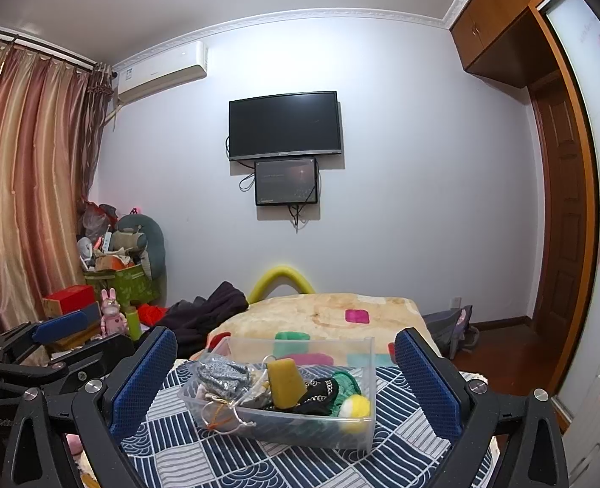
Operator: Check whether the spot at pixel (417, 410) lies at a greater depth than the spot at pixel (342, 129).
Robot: no
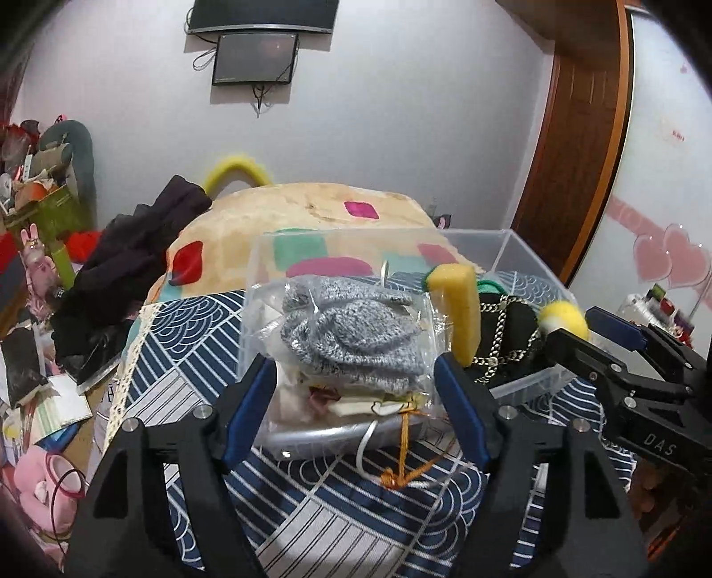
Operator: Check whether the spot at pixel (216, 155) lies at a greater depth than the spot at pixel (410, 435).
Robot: yes
